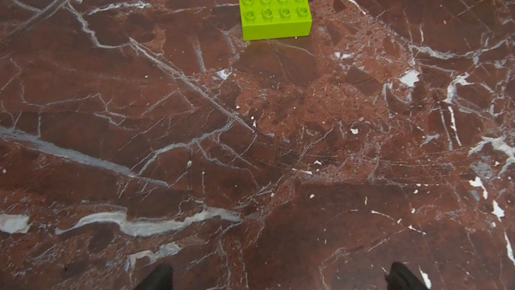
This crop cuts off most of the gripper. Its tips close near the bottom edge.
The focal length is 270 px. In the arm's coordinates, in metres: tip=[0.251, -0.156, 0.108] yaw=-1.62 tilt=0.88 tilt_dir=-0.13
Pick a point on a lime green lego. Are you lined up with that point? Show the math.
Lime green lego: pixel (277, 16)
Going straight down, the gripper lands at: (263, 267)
Error right in the image ≈ 0.008 m
Error up in the image ≈ 0.192 m
Image right, in the arm's axes = (cos(yaw), sin(yaw)) = (cos(-1.62), sin(-1.62)) = (-0.049, -0.999)
Image up, in the arm's axes = (-sin(yaw), cos(yaw)) = (0.999, -0.049)
Move = error right × image right + error up × image up = 0.008 × (-0.049, -0.999) + 0.192 × (0.999, -0.049) = (0.191, -0.017) m
Target = tip + move = (0.251, -0.156) + (0.191, -0.017) = (0.442, -0.173) m
Distance to move = √(0.191² + (-0.017)²) = 0.192 m
Lined up (within 0.02 m)? 0.192 ≥ 0.02, so no
